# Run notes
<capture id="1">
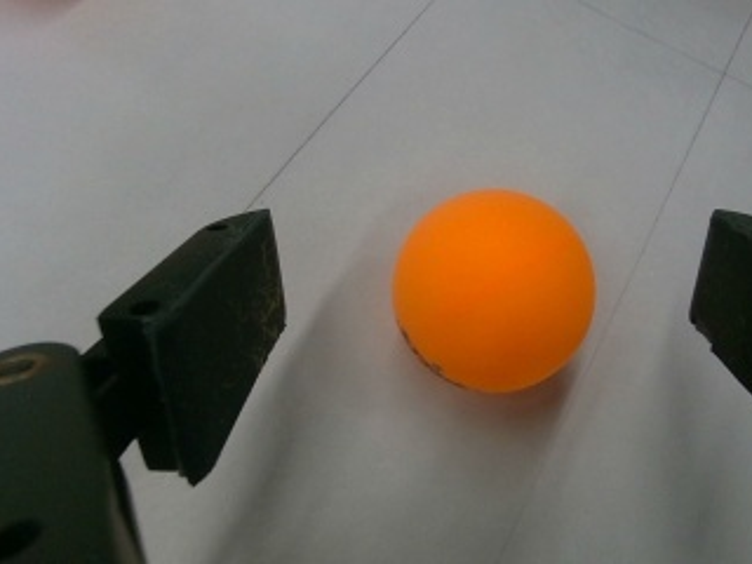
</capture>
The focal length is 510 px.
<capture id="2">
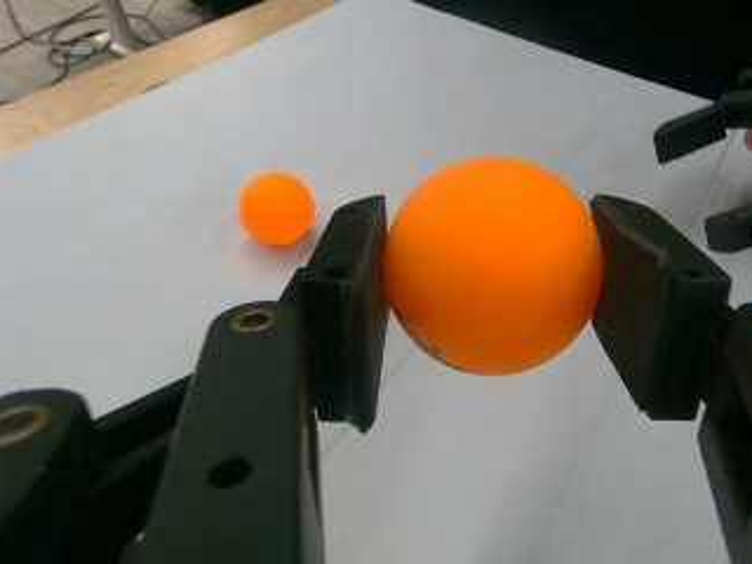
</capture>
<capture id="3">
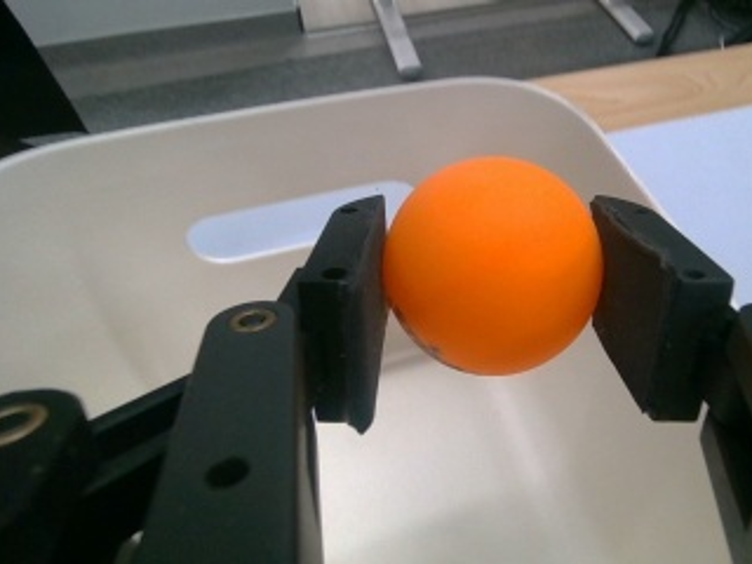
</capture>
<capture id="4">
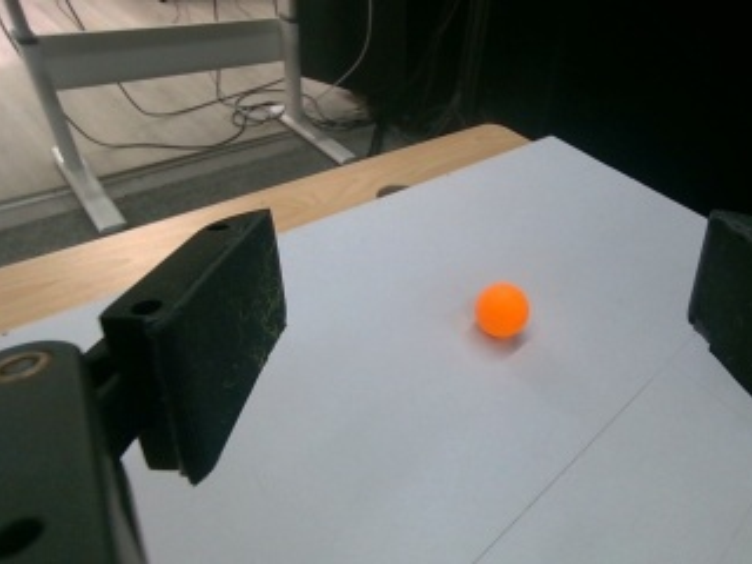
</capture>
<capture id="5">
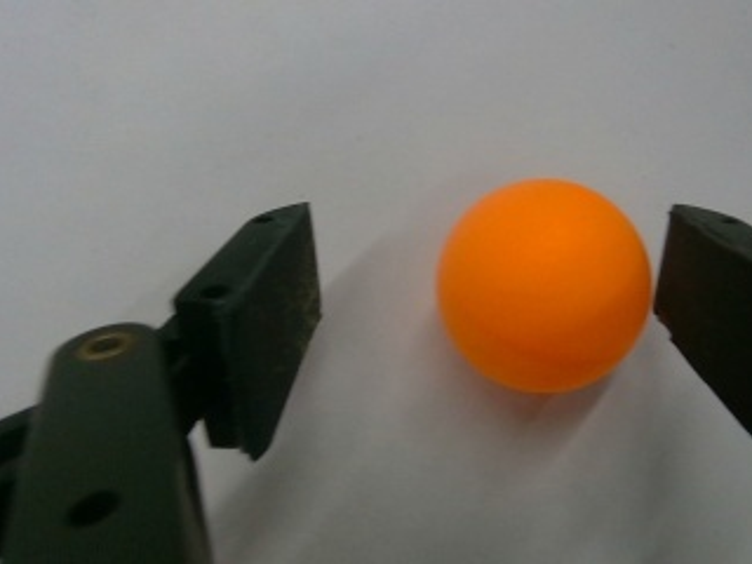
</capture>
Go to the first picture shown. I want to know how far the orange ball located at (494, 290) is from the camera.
3.3in or so.

